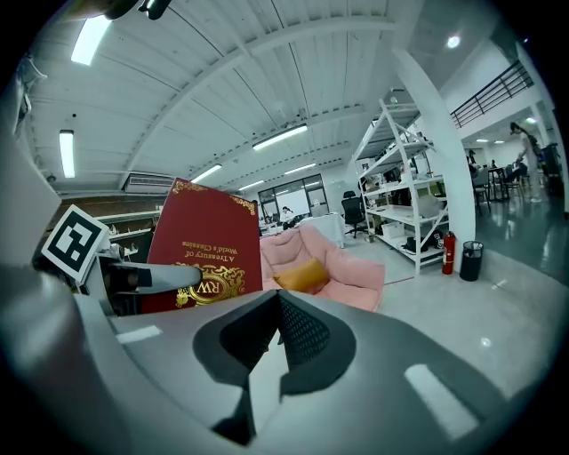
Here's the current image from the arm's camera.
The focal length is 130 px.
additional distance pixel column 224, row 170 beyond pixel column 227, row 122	6.8 ft.
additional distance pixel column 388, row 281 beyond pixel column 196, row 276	3.6 ft.
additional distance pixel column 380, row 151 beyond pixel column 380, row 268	5.6 ft.
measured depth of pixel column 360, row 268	2.3 ft.
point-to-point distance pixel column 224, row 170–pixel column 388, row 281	16.3 ft.
